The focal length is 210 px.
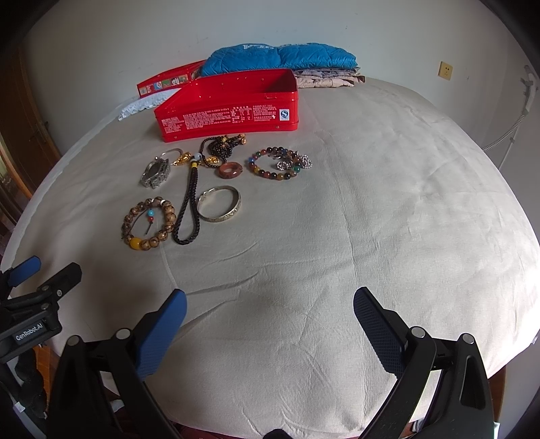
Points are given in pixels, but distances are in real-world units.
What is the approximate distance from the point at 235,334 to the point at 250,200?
0.442 ft

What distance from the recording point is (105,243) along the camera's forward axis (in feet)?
0.640

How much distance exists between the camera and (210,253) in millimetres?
182

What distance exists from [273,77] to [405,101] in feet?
1.414

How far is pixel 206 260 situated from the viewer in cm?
17.7

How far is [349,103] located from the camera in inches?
15.49

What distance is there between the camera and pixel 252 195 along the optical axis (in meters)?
0.223

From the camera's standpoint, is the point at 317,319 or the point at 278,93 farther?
the point at 278,93

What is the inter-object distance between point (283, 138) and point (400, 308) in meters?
0.273

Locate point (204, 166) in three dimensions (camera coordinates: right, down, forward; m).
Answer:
(-0.089, -0.086, 0.262)

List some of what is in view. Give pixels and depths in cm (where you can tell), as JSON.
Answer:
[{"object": "open red tin", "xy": [229, 116], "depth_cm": 29.0}, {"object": "yellow bead", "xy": [135, 243], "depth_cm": 18.5}, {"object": "silver bangle", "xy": [221, 204]}, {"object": "metal watch", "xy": [155, 174], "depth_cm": 24.8}, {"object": "multicolour bead bracelet", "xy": [275, 164]}, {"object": "folded blue quilt", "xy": [279, 57], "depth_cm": 44.7}]

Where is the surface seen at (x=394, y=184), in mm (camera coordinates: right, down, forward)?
(160, -58, 227)

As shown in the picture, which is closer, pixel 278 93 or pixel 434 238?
pixel 434 238

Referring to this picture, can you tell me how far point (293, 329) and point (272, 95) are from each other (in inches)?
11.67

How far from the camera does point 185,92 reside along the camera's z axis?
37.2 centimetres

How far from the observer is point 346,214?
7.89 inches

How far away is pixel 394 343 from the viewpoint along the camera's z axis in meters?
0.062

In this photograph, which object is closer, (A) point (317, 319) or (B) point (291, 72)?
(A) point (317, 319)
